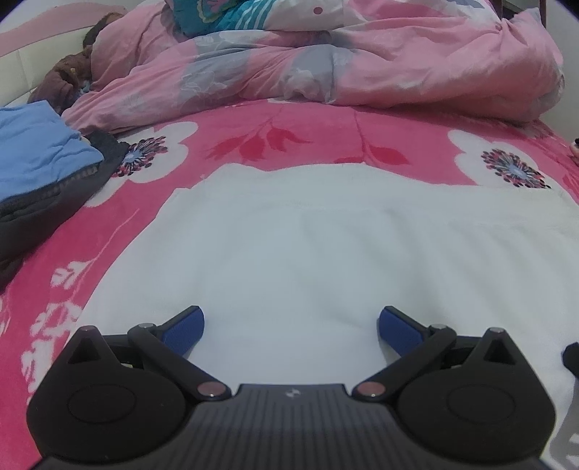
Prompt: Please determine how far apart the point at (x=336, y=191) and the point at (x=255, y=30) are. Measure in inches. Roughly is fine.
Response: 23 inches

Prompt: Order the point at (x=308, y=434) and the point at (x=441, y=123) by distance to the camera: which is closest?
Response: The point at (x=308, y=434)

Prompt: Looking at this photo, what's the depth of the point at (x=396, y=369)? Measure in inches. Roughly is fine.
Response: 3 inches

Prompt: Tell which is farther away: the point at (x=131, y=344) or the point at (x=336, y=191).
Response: The point at (x=336, y=191)

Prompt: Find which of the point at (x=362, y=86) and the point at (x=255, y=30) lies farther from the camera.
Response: The point at (x=255, y=30)

